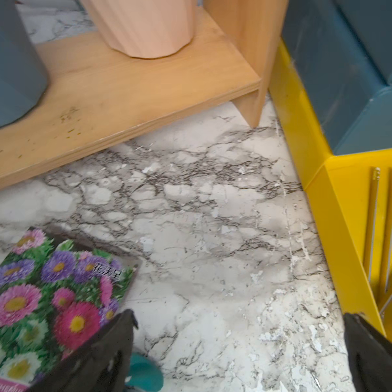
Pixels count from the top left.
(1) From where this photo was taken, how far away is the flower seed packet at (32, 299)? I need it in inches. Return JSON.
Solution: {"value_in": 8.8}
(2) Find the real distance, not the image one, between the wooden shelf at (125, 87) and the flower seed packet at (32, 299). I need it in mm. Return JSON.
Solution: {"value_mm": 204}
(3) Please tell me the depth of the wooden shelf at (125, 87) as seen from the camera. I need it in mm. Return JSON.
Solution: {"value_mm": 248}
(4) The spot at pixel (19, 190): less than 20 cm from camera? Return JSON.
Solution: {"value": false}
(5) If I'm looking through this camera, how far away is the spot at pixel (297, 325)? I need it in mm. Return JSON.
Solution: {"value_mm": 207}
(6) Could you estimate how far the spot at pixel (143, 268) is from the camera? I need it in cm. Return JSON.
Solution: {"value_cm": 24.4}
